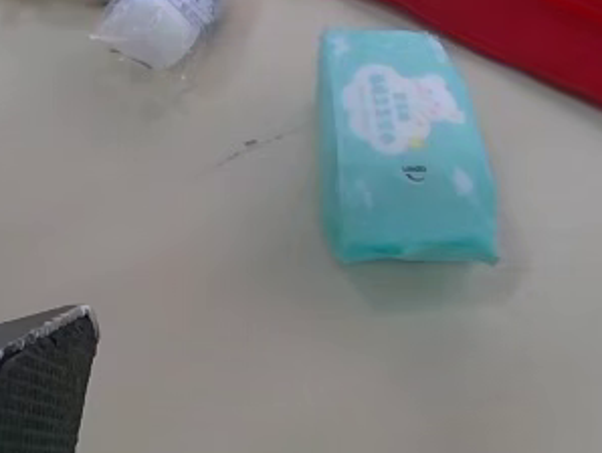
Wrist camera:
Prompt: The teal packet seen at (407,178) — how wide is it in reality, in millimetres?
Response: Roughly 44mm

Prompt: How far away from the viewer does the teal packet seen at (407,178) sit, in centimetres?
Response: Roughly 20.7cm

